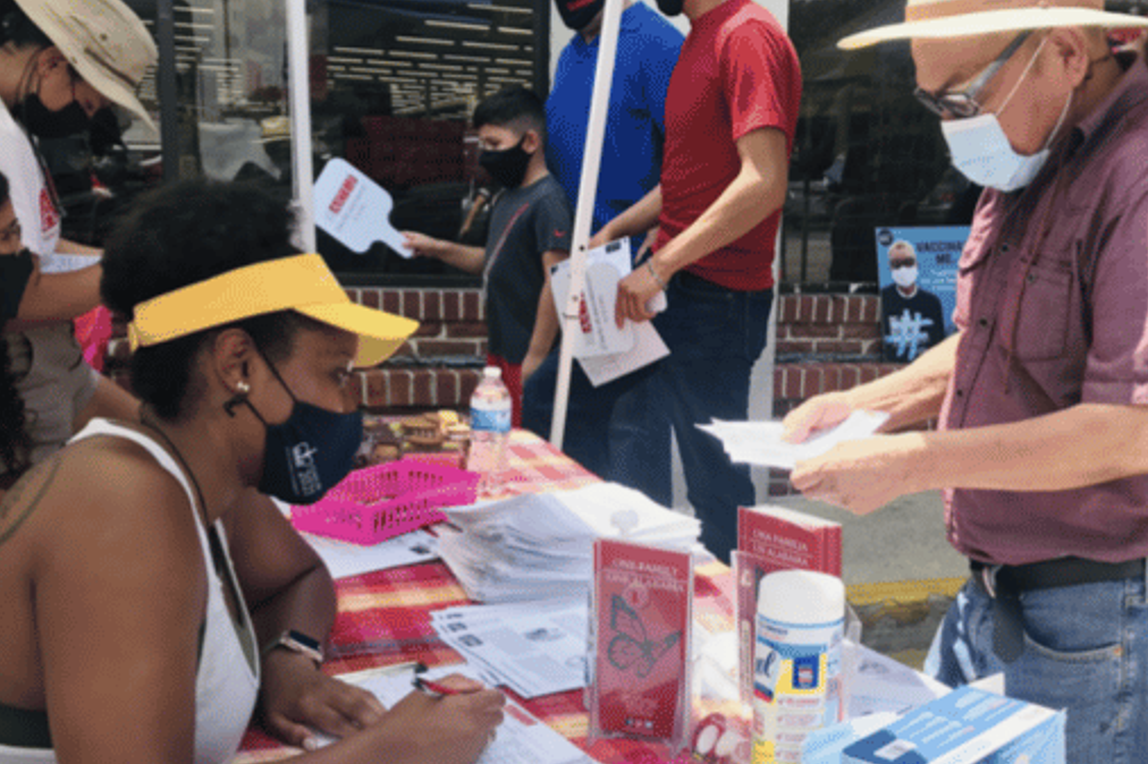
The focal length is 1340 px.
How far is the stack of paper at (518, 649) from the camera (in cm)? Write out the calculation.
Endpoints: (432, 626), (587, 618)
Actual size ≈ 23.4 cm
Size in the image = √((587 − 432)² + (626 − 618)²) = 155 px
Distance from the camera = focal length × actual size ÷ size in the image = 1340 × 23.4 ÷ 155 = 202.3 cm
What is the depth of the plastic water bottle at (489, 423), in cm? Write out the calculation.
Endpoints: (493, 365), (484, 498)
Actual size ≈ 28.9 cm
Size in the image = √((493 − 484)² + (498 − 365)²) = 133 px
Distance from the camera = focal length × actual size ÷ size in the image = 1340 × 28.9 ÷ 133 = 291.2 cm
